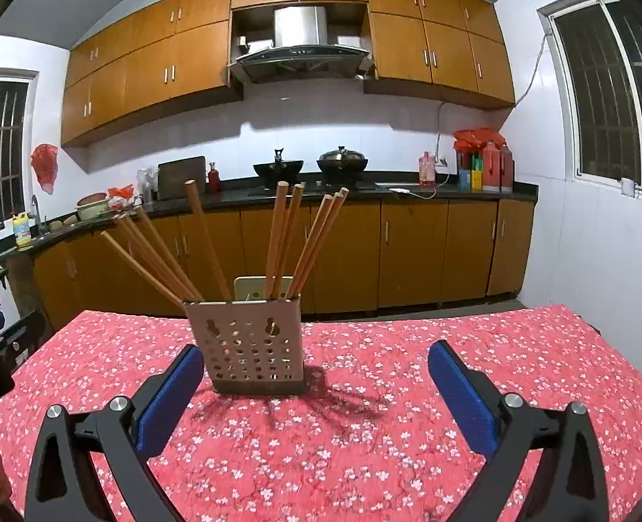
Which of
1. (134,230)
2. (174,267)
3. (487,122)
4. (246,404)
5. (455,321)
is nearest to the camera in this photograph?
(134,230)

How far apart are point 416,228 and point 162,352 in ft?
4.486

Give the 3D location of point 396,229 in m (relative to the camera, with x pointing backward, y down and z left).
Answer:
(-1.437, -0.176, -0.414)

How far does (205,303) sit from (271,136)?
5.840 ft

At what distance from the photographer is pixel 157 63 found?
119.8cm

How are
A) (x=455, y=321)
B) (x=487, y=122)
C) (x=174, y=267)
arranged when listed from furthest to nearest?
1. (x=487, y=122)
2. (x=455, y=321)
3. (x=174, y=267)

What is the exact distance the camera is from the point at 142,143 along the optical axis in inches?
66.99

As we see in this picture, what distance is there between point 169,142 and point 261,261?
1.285m

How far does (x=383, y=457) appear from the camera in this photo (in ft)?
0.721

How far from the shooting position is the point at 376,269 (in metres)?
1.521

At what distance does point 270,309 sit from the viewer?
0.271m

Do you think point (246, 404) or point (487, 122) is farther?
point (487, 122)

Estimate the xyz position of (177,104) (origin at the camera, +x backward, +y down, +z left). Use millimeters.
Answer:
(-1456, -1093, 992)

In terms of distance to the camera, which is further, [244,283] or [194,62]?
[194,62]

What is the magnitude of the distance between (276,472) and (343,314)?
1453 mm

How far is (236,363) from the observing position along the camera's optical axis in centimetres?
29.9

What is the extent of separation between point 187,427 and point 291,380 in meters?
0.147

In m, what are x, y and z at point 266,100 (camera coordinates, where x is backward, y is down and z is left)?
(-1.678, -1.159, 0.390)

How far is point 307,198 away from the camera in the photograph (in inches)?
53.72

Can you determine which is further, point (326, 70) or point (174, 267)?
point (326, 70)

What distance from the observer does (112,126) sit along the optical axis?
1.413 m

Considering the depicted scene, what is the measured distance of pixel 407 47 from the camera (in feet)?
4.124

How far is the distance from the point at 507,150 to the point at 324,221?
201.1cm
